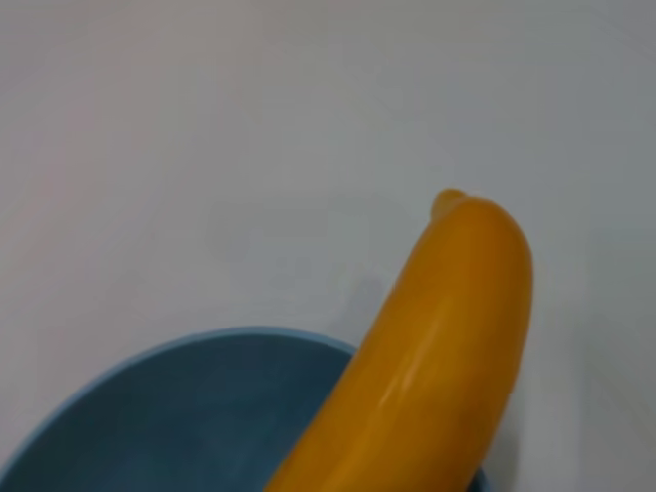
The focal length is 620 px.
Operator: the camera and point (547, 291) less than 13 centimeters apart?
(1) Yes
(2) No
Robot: 2
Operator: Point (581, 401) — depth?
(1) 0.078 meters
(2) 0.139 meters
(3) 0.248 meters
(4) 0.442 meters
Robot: 3
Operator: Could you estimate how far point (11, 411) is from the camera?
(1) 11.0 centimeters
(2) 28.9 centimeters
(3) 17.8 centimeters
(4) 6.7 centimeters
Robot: 2
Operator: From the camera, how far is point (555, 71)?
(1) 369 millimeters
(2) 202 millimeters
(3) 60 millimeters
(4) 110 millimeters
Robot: 1
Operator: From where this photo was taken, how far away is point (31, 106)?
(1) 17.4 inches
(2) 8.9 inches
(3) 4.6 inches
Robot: 1
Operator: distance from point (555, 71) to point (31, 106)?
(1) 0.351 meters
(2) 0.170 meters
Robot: 1
